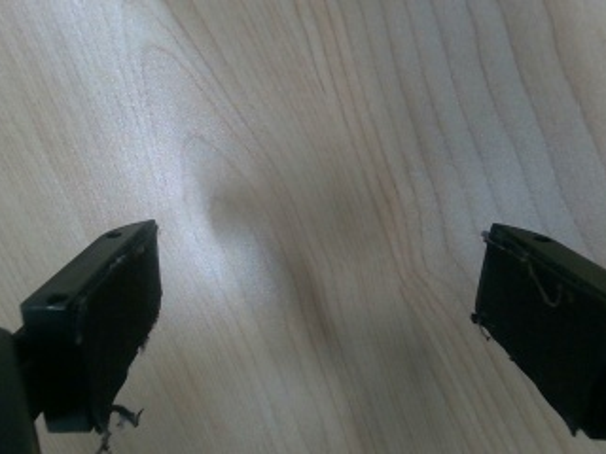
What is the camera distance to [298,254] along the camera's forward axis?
5.37 inches

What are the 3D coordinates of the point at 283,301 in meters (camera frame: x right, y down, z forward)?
(-0.007, 0.025, 0.140)

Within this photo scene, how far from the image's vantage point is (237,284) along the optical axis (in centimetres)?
13.8

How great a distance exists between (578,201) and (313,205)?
8.4 cm

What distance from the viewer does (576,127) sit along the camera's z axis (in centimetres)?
13.0

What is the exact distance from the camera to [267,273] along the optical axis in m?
0.14

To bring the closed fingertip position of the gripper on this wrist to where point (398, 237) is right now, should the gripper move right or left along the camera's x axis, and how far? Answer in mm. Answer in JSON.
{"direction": "right", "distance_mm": 29}

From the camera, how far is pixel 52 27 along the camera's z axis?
0.395 ft

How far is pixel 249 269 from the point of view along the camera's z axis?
0.14 meters

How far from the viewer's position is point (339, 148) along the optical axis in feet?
0.43

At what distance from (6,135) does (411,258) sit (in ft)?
0.45

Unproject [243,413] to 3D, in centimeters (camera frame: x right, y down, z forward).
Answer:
(-2.2, 6.8, 14.8)

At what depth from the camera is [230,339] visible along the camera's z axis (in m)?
0.14

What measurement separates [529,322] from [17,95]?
0.500 ft

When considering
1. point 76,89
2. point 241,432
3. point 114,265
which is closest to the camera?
point 114,265

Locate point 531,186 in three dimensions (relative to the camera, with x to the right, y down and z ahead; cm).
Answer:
(7.2, -1.3, 13.4)

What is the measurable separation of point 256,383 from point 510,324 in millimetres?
90

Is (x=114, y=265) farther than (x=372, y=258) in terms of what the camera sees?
No

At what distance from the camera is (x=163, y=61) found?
12.3 centimetres

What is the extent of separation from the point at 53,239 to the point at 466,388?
15.1 cm

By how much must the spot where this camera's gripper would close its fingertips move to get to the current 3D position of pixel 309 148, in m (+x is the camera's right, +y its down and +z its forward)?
(0.000, -0.031, 0.017)

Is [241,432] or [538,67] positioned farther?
[241,432]

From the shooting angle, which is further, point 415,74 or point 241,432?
point 241,432

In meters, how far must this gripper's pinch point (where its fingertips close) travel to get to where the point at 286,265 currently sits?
0.03

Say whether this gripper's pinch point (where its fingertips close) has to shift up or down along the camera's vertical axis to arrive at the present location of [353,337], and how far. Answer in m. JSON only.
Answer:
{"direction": "down", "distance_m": 0.032}

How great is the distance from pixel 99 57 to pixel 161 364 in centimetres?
10.4

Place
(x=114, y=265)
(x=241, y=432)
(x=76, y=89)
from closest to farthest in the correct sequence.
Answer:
(x=114, y=265) < (x=76, y=89) < (x=241, y=432)
